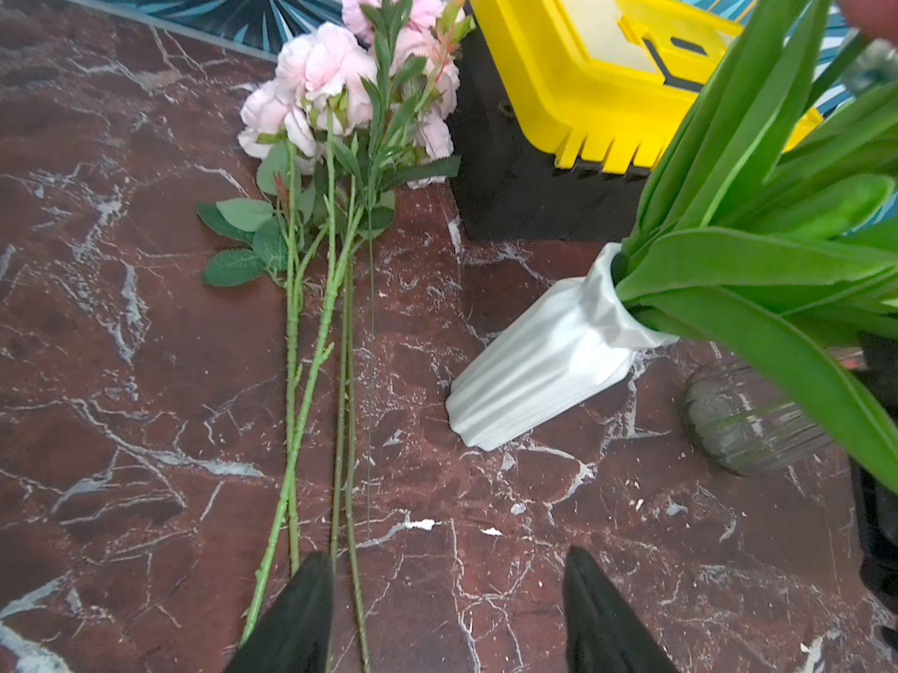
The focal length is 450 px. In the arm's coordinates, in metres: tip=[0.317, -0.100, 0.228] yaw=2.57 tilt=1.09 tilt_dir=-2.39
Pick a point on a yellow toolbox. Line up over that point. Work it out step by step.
Yellow toolbox: pixel (590, 70)
Spot straight below the gripper: (291, 596)
Error right in the image ≈ 0.119 m
Error up in the image ≈ 0.283 m
Image right, in the arm's axes = (cos(yaw), sin(yaw)) = (cos(2.57), sin(2.57)) = (-0.841, 0.541)
Image up, in the arm's axes = (-sin(yaw), cos(yaw)) = (-0.541, -0.841)
Move = error right * image right + error up * image up = 0.119 * (-0.841, 0.541) + 0.283 * (-0.541, -0.841) = (-0.253, -0.174) m
New position = tip + move = (0.317, -0.100) + (-0.253, -0.174) = (0.064, -0.274) m
Length of the move = sqrt((-0.253)^2 + (-0.174)^2) = 0.307 m
Already lined up (within 0.02 m)? 0.307 >= 0.02, so no
